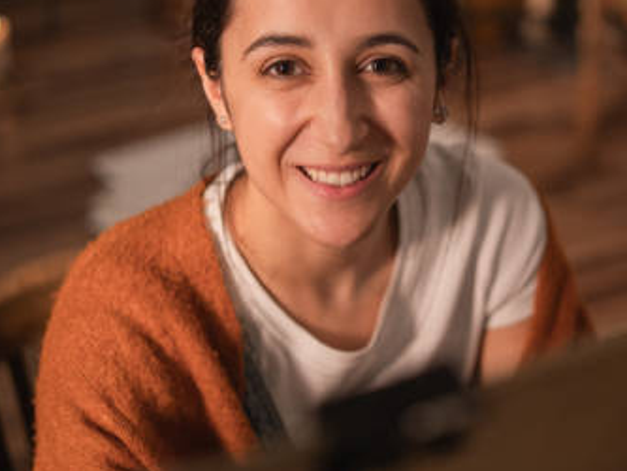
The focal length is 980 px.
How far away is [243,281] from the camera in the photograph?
0.97 meters

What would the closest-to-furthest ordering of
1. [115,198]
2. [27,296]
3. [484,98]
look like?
[27,296] → [115,198] → [484,98]

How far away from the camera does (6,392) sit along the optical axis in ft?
6.65

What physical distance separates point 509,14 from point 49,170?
5.40ft

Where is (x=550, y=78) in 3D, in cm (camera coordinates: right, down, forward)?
(78, -52, 317)

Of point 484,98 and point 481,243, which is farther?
point 484,98

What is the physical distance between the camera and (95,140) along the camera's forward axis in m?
2.85

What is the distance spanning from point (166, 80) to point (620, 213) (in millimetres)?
1501

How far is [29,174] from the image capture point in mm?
2701

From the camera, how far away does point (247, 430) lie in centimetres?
91

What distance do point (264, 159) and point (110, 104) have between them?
2.24 metres

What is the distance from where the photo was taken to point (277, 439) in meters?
1.00

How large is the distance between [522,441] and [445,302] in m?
0.70

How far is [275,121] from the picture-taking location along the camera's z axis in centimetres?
86

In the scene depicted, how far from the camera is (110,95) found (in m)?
3.09

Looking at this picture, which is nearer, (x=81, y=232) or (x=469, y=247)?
(x=469, y=247)

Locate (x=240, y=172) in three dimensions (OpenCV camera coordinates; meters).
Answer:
(-0.08, -0.07, 1.05)

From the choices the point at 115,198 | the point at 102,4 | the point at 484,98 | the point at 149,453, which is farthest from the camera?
the point at 102,4

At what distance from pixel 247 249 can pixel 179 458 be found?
213 millimetres

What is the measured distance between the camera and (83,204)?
2.56 m

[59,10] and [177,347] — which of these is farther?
[59,10]

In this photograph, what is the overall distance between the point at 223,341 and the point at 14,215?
1.73m

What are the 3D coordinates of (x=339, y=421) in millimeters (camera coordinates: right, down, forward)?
(9, 59, 316)
